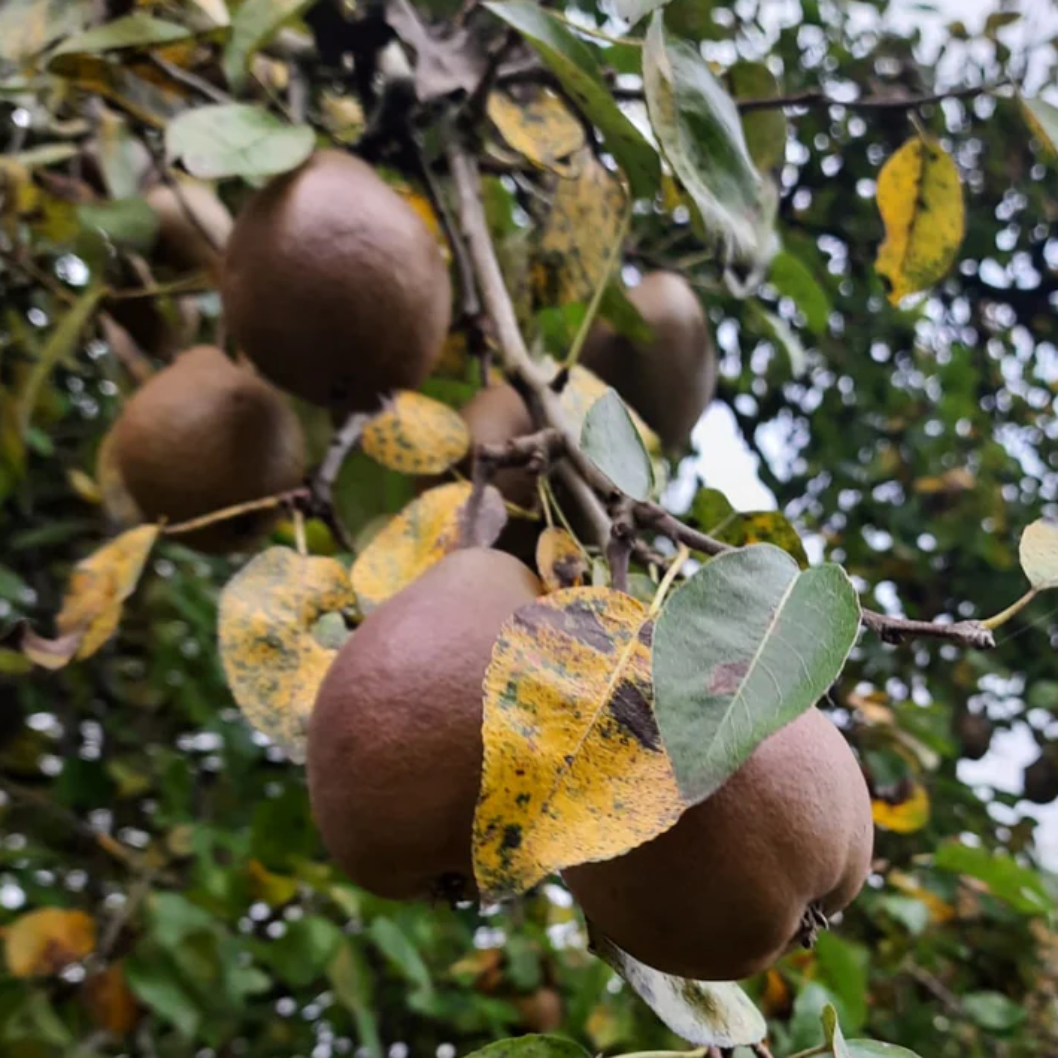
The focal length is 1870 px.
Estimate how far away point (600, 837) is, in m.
0.374
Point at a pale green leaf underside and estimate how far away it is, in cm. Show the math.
Location: (746, 657)
Edges: (675, 770), (827, 564)
Span in the image = √((827 − 675)² + (770 − 564)²) = 256 px
Real span ≈ 5.1 cm
Distance = focal length × real span / span in the image = 1870 × 5.1 / 256 = 37.3 cm
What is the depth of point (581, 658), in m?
0.400
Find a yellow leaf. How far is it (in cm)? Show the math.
Location: (570, 740)
Edges: (537, 881), (594, 588)
Span in the image = √((594 − 537)² + (881 − 588)²) = 298 px
Real span ≈ 6.2 cm
Distance = focal length × real span / span in the image = 1870 × 6.2 / 298 = 38.9 cm
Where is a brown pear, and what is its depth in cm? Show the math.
Location: (412, 727)
Edges: (370, 891), (460, 551)
Span in the image = √((460 − 370)² + (891 − 551)²) = 352 px
Real span ≈ 8.2 cm
Distance = focal length × real span / span in the image = 1870 × 8.2 / 352 = 43.6 cm
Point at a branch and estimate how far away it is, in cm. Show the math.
Location: (703, 540)
Edges: (484, 446), (990, 648)
Span in the image = √((990 − 484)² + (648 − 446)²) = 545 px
Real span ≈ 13.1 cm
Distance = focal length × real span / span in the image = 1870 × 13.1 / 545 = 44.9 cm
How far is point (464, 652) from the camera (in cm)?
43.8
